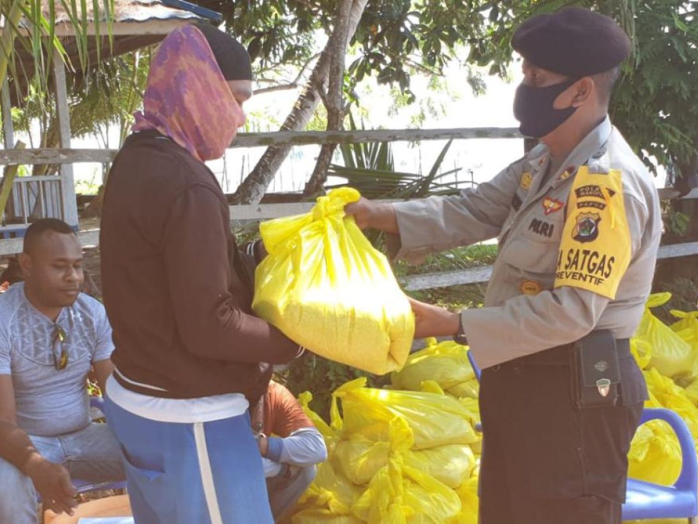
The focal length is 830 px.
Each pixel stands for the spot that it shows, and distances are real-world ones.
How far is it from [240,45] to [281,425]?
179cm

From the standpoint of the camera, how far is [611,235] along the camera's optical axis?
1812 millimetres

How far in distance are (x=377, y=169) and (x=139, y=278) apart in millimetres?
3679

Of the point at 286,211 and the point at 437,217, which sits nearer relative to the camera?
the point at 437,217

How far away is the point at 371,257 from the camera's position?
184cm

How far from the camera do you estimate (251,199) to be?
6.34m

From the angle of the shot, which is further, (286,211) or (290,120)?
(290,120)

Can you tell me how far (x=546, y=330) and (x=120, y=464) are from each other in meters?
1.66

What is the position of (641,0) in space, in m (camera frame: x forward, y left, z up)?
(5.40, -1.89, 1.69)

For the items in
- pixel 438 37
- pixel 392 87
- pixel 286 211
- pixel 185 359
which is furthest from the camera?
pixel 392 87

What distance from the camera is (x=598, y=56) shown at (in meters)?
1.90

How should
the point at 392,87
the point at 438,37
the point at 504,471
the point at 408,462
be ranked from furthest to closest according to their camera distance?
the point at 392,87
the point at 438,37
the point at 408,462
the point at 504,471

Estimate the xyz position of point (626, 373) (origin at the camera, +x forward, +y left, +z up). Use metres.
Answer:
(2.04, -0.68, -0.27)

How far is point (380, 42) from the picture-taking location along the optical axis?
8.62m

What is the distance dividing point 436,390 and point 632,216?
75.7 inches

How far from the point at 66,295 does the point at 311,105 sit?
431 centimetres

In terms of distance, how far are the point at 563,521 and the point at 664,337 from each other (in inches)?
105

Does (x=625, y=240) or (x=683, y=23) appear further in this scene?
(x=683, y=23)

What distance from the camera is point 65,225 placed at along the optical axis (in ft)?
9.34

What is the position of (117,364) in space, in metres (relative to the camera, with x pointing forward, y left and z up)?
(1.72, 0.48, -0.21)

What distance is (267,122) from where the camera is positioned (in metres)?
24.1

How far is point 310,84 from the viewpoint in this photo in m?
6.76

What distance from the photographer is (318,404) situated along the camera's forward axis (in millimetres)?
4240
